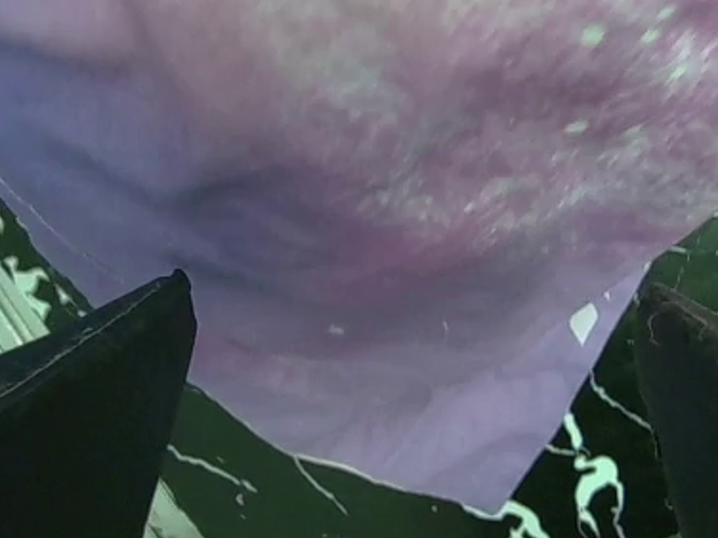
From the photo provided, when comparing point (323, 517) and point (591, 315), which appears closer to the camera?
point (591, 315)

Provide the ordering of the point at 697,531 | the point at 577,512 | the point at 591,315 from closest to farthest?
the point at 697,531, the point at 591,315, the point at 577,512

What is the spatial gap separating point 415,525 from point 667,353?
0.216 m

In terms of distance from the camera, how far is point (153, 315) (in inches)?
5.16

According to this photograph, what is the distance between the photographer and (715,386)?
0.346 ft

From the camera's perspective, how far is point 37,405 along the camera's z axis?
9.4 cm

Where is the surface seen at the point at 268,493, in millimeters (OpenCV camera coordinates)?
(-37, 91, 319)

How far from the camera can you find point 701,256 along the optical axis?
26.1 centimetres

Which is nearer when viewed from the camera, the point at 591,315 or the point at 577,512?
the point at 591,315

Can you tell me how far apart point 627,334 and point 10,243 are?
0.230m

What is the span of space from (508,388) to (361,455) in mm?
64

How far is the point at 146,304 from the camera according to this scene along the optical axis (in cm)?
13.0

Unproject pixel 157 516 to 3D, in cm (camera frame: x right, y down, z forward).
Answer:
(-8.7, 10.7, 34.4)

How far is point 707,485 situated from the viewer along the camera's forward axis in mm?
110

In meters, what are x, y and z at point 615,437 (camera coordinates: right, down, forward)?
(0.102, 0.067, 0.294)

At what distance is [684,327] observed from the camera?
4.63 inches

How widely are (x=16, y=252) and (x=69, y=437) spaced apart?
0.203 meters

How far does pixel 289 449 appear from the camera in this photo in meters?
0.302

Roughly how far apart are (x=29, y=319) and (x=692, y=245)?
0.248 meters

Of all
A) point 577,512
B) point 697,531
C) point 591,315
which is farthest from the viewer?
point 577,512

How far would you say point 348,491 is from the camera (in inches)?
12.42

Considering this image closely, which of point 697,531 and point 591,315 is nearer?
point 697,531

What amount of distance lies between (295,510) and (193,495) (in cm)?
4.2
